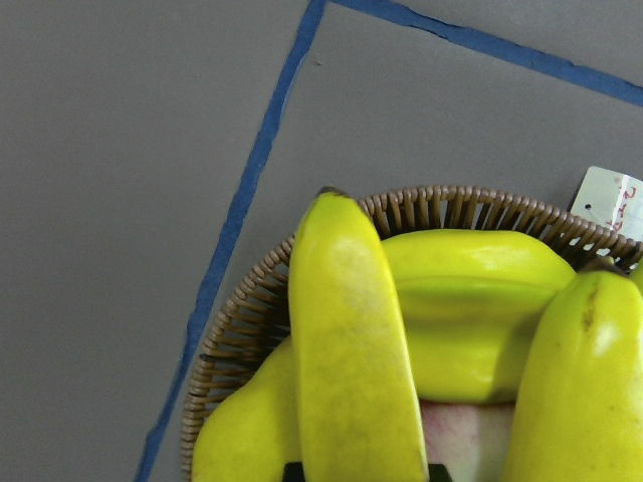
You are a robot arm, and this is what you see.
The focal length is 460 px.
Tell which is farther away: the spot at pixel (393, 269) or the spot at pixel (257, 258).
spot at pixel (257, 258)

So how far is the spot at pixel (408, 156) from the spot at pixel (185, 176)? Answer in mm. Leave out the unit.
120

Give me the range from the camera to the spot at pixel (311, 15). Answer in mm. Leave out the unit.
245

How far is the spot at pixel (521, 340) from me, looking through this camera? Answer in mm. Leave out the unit.
169

is the spot at pixel (222, 337) nearer to camera compared to the spot at pixel (185, 176)
(yes/no)
Yes

If I drew a straight line from the spot at pixel (311, 15) to the spot at pixel (393, 269), how long would it be? Answer in mm. Leave out the unit.
148

Is the spot at pixel (408, 156) less than 110 millimeters out from the lens? (yes/no)
No

